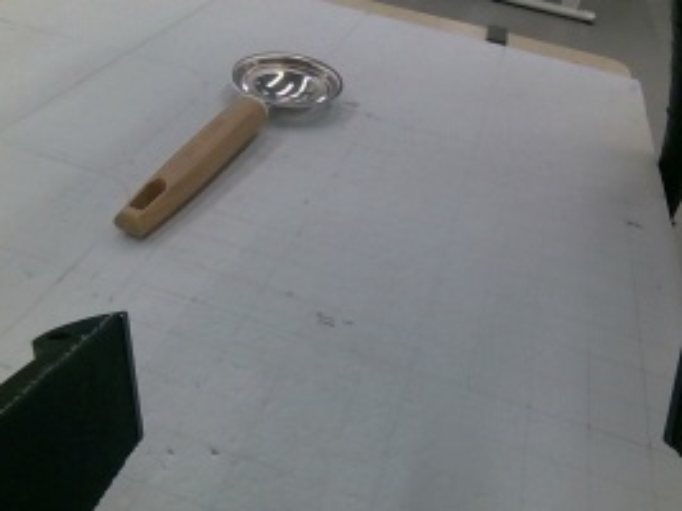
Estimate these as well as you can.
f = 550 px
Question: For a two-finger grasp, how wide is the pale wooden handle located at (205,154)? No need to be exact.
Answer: 2 centimetres.

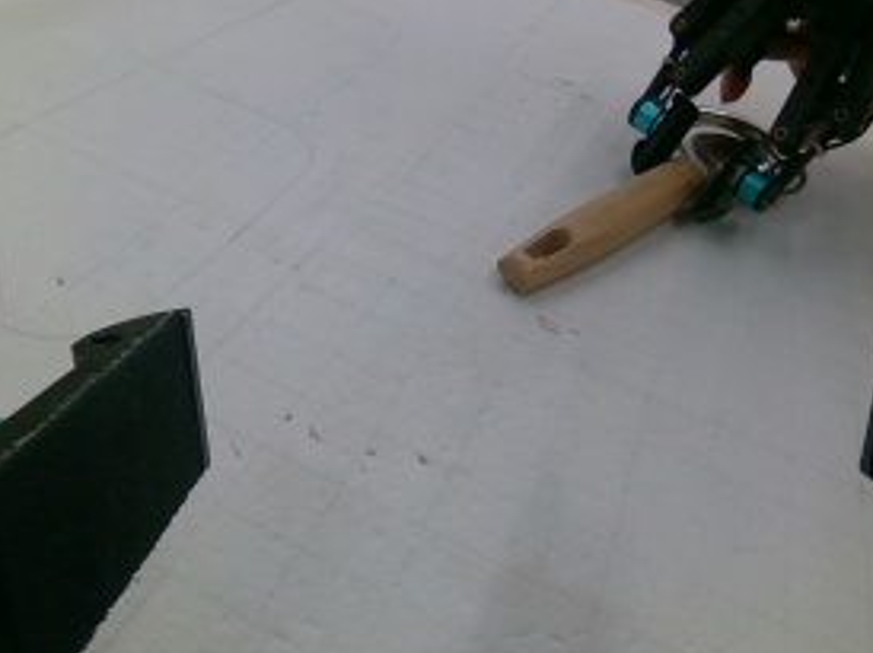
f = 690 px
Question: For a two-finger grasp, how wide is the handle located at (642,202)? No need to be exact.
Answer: 2 centimetres.

